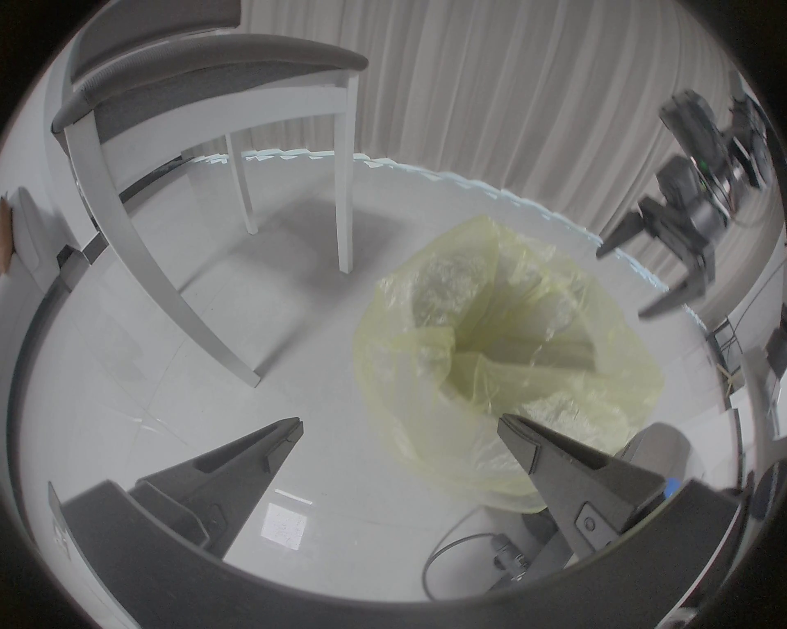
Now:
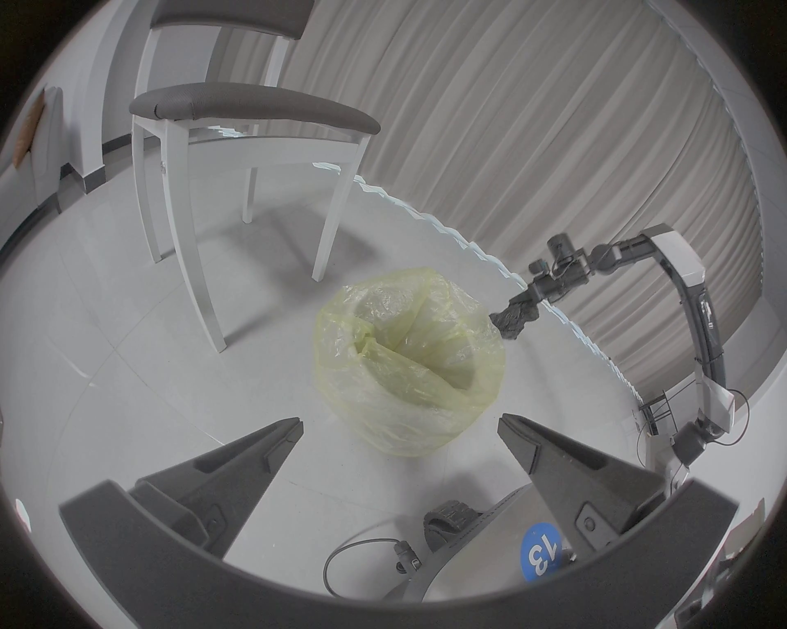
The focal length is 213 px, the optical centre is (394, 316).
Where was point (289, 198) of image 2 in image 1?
[292, 196]
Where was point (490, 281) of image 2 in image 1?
[537, 226]
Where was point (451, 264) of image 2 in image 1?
[489, 218]
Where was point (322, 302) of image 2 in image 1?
[359, 295]
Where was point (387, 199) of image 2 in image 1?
[398, 168]
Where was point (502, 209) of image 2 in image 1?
[525, 145]
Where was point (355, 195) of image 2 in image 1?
[363, 173]
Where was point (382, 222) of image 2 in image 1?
[400, 191]
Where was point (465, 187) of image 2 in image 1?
[477, 131]
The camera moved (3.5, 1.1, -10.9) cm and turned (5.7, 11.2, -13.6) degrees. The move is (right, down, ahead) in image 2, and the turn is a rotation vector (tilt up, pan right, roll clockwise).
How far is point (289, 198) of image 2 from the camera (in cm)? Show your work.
In image 1: (292, 196)
Lens distortion: too large to triangulate
Depth by eye ≈ 83.8 cm
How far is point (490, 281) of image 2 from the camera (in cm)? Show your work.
In image 1: (537, 226)
Lens distortion: too large to triangulate
Depth by eye ≈ 121.7 cm
